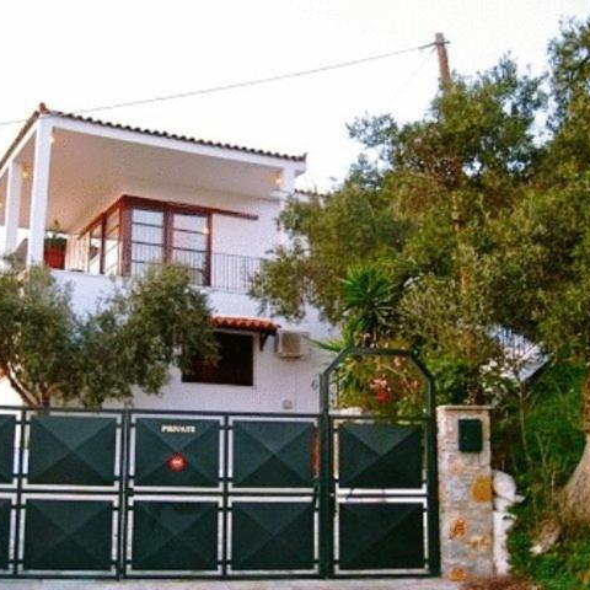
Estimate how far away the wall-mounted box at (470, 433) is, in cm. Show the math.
Edge pixels: (470, 418), (470, 453)
Actual size ≈ 36.7 cm
Size in pixels = 453 - 418 = 35 px
Focal length ≈ 870 px
Distance from the camera = focal length × actual size / size in pixels = 870 × 36.7 / 35 = 912.3 cm
